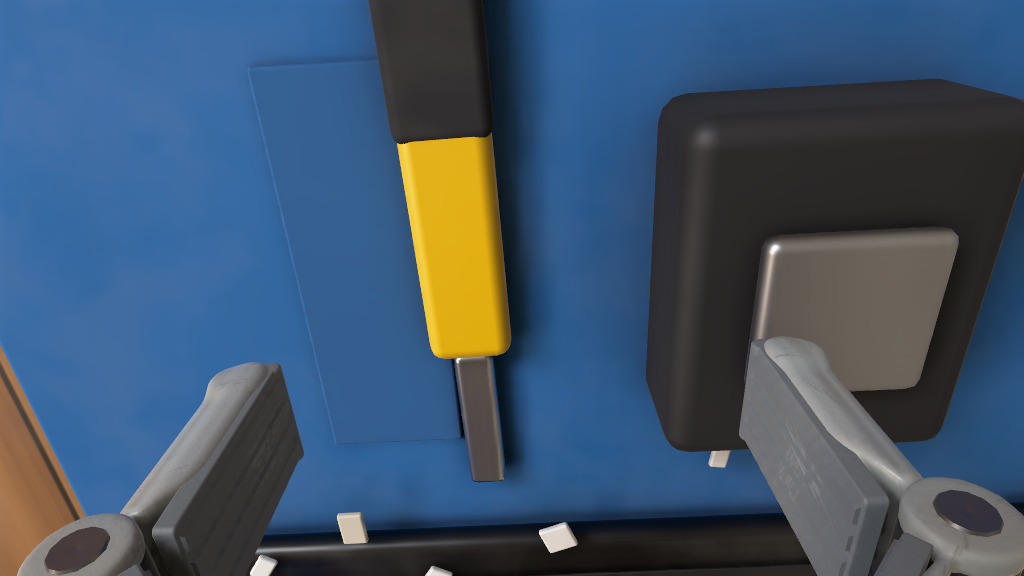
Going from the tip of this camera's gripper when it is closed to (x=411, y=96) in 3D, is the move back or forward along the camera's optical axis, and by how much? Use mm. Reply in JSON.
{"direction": "forward", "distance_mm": 38}

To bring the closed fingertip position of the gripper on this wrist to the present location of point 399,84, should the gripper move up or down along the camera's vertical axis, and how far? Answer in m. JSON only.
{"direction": "up", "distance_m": 0.079}

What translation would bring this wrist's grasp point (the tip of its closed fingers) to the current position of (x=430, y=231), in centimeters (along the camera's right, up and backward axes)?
(-2.6, 4.1, -5.7)

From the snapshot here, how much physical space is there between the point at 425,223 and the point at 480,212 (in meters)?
0.017

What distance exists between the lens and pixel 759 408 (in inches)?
4.87

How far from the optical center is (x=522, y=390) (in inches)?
9.23

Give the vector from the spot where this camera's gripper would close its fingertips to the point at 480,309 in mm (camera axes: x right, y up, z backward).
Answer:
(-11, 16, -69)

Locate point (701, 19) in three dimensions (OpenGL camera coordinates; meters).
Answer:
(0.054, 0.076, -0.177)

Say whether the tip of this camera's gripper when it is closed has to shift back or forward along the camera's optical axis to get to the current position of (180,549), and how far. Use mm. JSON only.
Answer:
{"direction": "back", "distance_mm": 42}

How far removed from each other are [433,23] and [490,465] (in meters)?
0.157

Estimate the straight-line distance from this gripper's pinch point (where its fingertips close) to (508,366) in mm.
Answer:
95

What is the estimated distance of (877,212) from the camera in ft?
0.537

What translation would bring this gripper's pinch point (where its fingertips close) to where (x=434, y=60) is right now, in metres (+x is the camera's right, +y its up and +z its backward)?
(-0.022, 0.084, -0.034)

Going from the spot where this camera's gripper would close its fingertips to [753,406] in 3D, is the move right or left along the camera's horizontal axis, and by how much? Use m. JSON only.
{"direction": "right", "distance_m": 0.049}

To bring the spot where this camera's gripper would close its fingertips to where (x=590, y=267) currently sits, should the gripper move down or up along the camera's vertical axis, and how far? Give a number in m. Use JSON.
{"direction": "up", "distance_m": 0.030}

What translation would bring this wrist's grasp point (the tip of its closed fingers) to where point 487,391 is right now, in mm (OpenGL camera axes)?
(-10, -14, -89)

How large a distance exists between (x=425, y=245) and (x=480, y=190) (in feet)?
0.082

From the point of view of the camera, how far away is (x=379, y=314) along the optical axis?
8.51 inches

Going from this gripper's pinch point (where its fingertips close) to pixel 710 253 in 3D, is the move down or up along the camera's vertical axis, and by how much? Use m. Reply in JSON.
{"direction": "up", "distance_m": 0.033}

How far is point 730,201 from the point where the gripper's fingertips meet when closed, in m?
0.077
